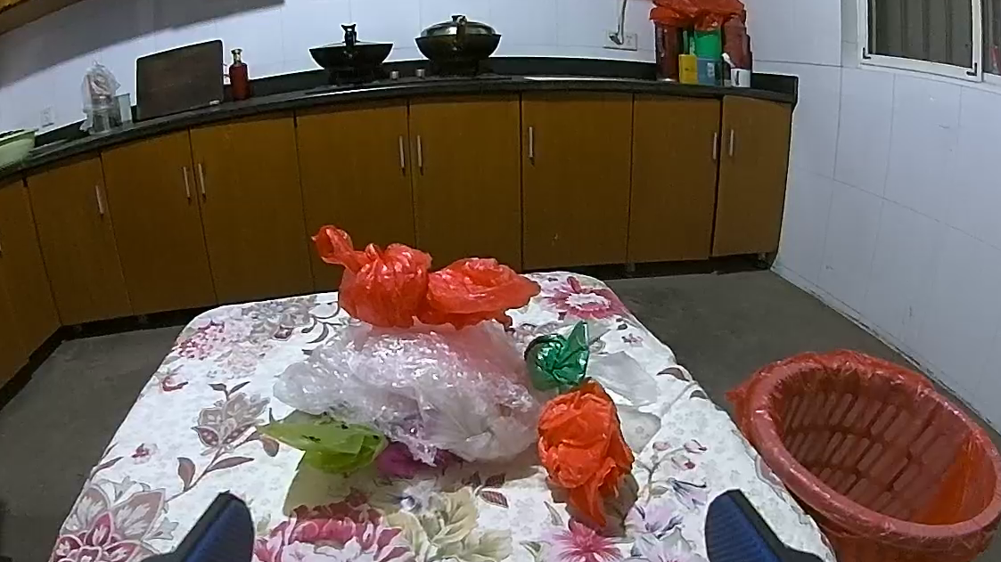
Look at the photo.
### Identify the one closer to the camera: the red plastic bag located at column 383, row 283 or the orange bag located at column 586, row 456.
The orange bag.

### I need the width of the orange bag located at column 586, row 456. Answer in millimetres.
I'd estimate 57 millimetres.

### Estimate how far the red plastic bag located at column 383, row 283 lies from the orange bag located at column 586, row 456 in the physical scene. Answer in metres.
~0.186 metres

